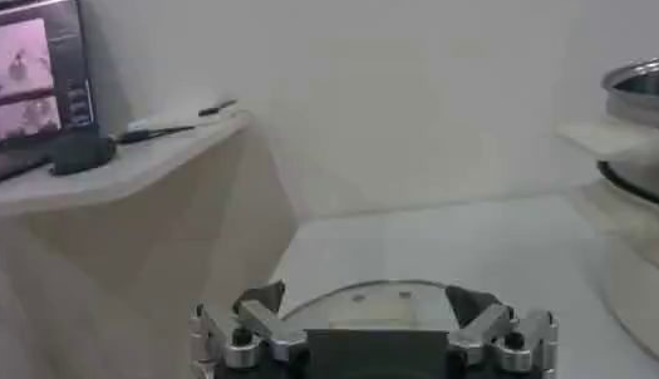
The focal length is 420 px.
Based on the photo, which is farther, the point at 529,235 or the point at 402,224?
the point at 402,224

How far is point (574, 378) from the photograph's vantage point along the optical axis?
0.335 m

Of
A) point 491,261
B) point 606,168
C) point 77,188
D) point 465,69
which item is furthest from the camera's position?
point 465,69

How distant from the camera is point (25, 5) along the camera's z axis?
2.317ft

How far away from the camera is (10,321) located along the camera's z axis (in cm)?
89.8

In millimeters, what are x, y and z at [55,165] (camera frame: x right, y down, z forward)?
(-321, -29, 496)

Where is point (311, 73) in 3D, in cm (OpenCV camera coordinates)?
(-2.8, -18.9, 67.5)

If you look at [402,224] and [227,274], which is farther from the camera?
[227,274]

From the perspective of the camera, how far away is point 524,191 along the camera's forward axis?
66.2 cm

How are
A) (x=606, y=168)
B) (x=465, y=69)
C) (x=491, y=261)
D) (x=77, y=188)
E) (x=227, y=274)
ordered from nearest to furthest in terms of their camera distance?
(x=606, y=168) < (x=77, y=188) < (x=491, y=261) < (x=465, y=69) < (x=227, y=274)

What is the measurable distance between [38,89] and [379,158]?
584 millimetres

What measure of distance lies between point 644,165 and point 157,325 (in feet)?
3.046

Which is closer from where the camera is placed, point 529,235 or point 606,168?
point 606,168

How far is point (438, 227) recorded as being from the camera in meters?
0.629

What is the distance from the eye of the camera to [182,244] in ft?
2.740

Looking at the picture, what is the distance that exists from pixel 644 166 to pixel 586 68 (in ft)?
1.228

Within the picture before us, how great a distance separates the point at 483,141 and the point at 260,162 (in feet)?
1.255

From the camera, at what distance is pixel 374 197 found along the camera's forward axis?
72.3 cm

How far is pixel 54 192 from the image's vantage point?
16.46 inches

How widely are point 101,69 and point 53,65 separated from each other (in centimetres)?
6.9

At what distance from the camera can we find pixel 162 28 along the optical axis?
2.287ft

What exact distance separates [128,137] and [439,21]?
1.619 ft

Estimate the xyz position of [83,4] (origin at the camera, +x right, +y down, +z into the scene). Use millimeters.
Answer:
(-413, -311, 708)
